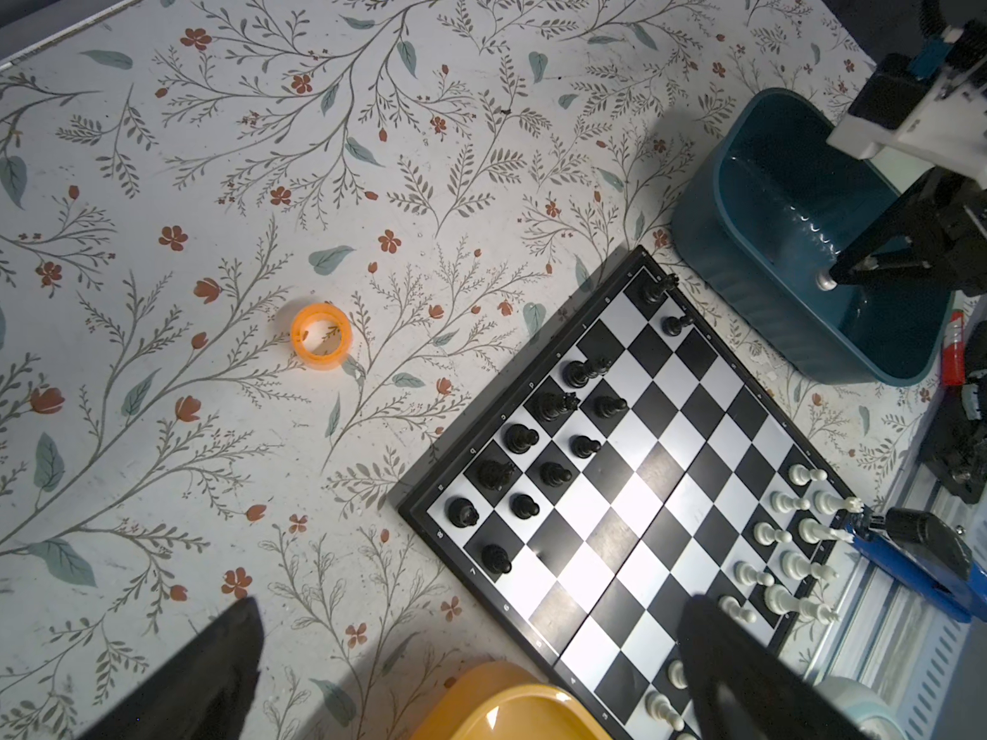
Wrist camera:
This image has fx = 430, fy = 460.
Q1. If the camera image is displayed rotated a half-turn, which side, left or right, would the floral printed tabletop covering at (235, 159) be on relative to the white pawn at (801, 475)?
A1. right

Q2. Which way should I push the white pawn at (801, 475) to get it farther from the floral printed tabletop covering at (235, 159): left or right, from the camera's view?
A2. right

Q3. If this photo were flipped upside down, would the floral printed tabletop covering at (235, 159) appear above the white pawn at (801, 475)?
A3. no

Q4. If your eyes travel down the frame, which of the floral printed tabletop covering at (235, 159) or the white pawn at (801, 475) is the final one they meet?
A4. the white pawn

